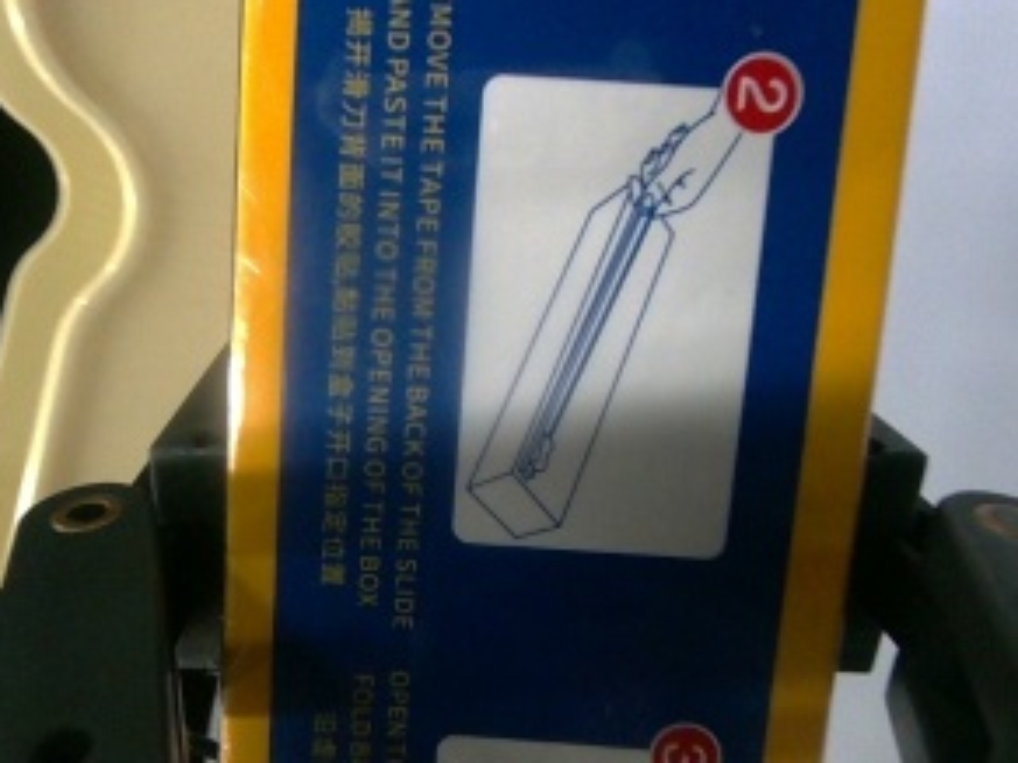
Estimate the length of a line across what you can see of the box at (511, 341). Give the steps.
Real span: about 5.7 cm
Endpoints: (234, 335), (874, 350)
Span in pixels = sqrt((874 - 234)^2 + (350 - 335)^2) = 640 px
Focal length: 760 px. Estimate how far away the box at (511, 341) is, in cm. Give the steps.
Distance from the camera = focal length * real span / span in pixels = 760 * 5.7 / 640 = 6.8 cm
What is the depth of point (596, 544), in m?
0.070
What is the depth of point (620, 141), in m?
0.066
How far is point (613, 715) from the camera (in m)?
0.073
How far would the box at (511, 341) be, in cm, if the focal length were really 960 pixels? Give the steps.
Distance from the camera = focal length * real span / span in pixels = 960 * 5.7 / 640 = 8.6 cm
